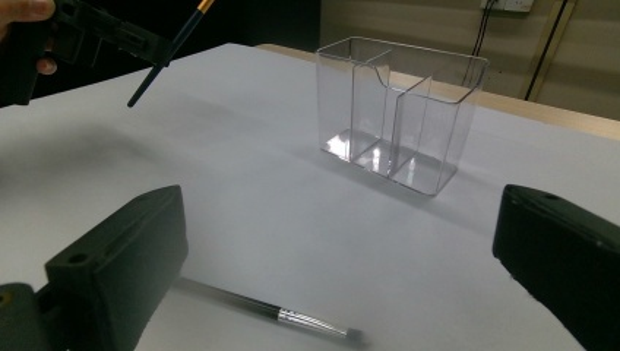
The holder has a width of 13 centimeters.
